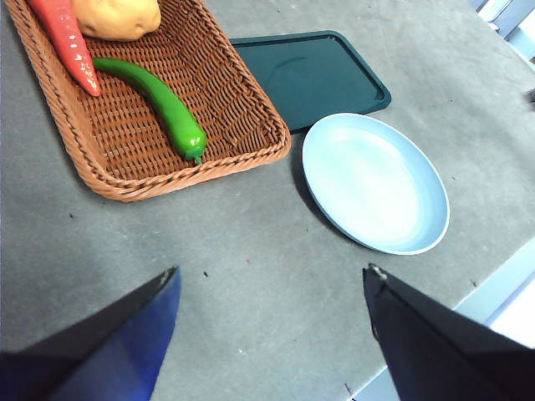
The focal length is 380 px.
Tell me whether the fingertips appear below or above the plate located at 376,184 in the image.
In the image, the fingertips are below the plate located at 376,184.

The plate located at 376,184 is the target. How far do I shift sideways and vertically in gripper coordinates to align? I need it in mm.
In the tool frame, pointing the fingers straight at the plate located at 376,184 calls for a shift of 129 mm to the right and 75 mm down.

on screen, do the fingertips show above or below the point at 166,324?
The fingertips appear above the point at 166,324 in the 2D image.

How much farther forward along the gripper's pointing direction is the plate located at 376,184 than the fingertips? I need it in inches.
Only counting the approach direction, the plate located at 376,184 is forward of the fingertip plane by 13.3 in.

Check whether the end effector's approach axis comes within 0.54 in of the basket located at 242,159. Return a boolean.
False

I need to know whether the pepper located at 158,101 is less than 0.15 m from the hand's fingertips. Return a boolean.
False

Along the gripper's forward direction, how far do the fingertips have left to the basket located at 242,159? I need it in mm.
In the gripper's forward direction, the gap from the tips to the basket located at 242,159 measures 214 mm.

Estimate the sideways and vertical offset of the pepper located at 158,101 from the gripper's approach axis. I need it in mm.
Aligning the claw with the pepper located at 158,101 in the end effector's frame takes 112 mm to the left and 33 mm up.

